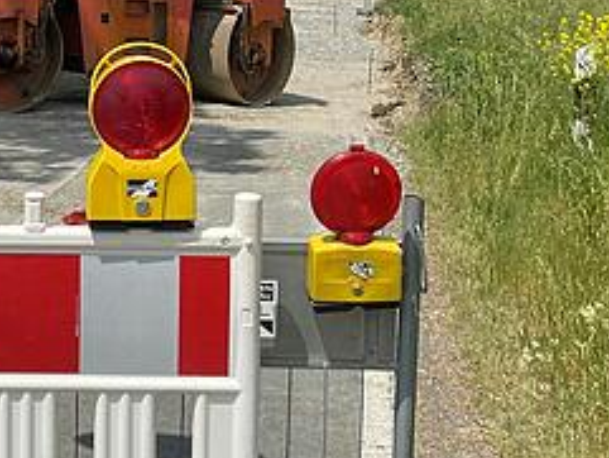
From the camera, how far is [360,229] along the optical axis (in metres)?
3.77

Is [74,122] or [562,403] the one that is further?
[74,122]

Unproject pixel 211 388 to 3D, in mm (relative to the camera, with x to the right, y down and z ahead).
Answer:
(-198, 338, 3587)

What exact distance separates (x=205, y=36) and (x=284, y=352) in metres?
14.1

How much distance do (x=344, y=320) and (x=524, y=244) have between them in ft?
14.6

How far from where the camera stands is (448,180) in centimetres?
1095

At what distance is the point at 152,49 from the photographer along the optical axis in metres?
3.65

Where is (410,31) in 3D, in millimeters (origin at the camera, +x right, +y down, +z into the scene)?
(1397, -2637, 22917)

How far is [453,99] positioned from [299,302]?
9406 millimetres

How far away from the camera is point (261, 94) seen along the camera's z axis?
58.5ft

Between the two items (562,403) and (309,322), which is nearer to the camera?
(309,322)

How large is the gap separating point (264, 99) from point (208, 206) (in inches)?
282

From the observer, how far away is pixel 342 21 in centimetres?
3200

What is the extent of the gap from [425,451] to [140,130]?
2850mm

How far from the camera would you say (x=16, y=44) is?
16.1 metres

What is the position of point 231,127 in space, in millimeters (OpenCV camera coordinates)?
(-670, -929, 15530)

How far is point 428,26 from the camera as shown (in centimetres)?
2046

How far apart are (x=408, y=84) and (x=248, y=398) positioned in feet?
51.3

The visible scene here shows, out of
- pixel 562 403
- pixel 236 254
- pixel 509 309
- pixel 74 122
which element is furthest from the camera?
pixel 74 122

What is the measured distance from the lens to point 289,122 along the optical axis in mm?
16125

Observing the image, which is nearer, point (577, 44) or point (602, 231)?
point (602, 231)

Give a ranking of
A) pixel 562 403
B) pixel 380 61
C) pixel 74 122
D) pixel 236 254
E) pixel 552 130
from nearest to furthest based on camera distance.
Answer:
pixel 236 254, pixel 562 403, pixel 552 130, pixel 74 122, pixel 380 61

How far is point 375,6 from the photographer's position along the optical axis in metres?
33.5
